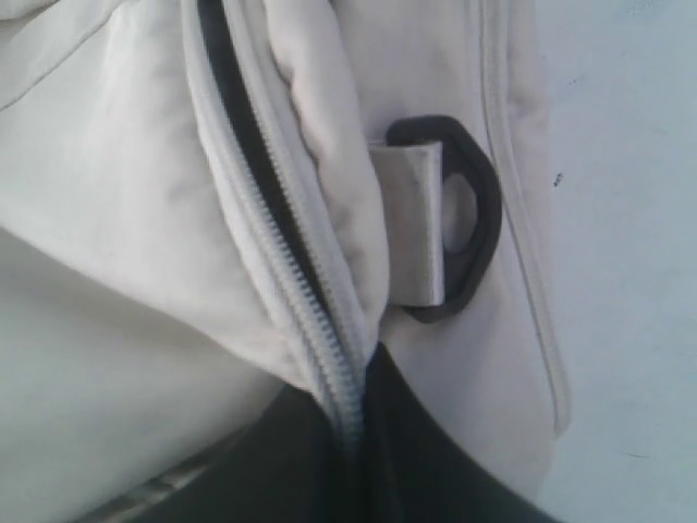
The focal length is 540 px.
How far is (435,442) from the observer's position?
0.078 m

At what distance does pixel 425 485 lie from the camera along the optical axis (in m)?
0.067

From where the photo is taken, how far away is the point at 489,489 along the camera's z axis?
0.066 m

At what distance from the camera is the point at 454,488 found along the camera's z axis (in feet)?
0.218

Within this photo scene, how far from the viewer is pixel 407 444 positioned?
3.05 inches

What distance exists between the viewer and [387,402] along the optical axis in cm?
8.9

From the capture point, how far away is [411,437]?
0.079 m

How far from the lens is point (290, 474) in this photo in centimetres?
6.8

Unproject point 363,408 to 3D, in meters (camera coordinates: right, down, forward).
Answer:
(0.003, 0.028, 0.089)

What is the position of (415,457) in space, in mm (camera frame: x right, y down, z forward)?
(9, 30, 74)

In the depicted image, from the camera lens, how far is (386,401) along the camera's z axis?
89mm
